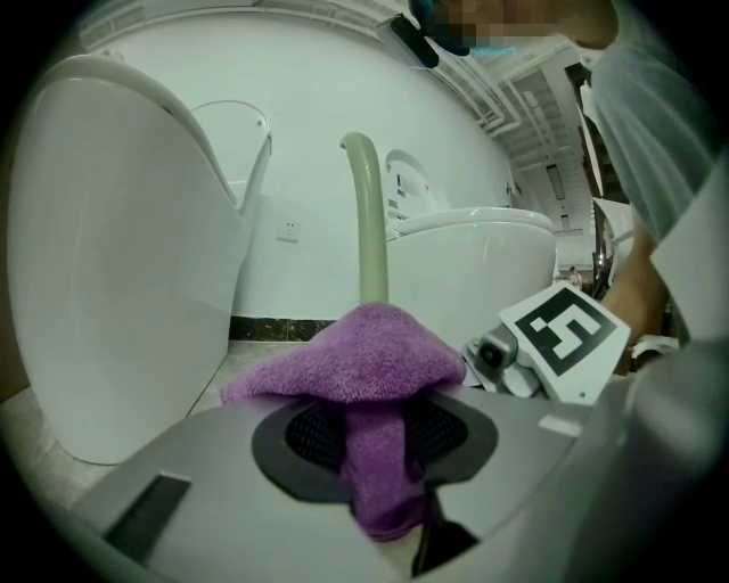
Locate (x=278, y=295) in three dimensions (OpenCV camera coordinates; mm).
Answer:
(-337, 21, 619)

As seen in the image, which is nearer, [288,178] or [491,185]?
[288,178]

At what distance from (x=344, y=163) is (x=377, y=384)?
92.7 centimetres

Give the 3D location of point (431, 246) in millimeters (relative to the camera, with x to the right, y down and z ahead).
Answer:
(164, -111, 413)

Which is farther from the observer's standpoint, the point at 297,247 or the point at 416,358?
the point at 297,247

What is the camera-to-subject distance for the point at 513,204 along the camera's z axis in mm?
1365

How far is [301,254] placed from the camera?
2.134ft

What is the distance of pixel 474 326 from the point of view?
1.145 ft

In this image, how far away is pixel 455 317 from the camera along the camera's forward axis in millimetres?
379

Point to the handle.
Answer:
(368, 227)

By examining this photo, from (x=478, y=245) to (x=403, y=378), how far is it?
1.230 feet

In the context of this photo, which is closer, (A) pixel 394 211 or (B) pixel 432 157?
(A) pixel 394 211

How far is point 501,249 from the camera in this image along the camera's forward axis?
11.83 inches

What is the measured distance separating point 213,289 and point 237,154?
0.369 meters

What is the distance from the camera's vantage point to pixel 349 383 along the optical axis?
0.204 feet

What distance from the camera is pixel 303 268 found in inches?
25.88

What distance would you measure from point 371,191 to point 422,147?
1.295 m

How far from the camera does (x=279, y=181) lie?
59.8 cm
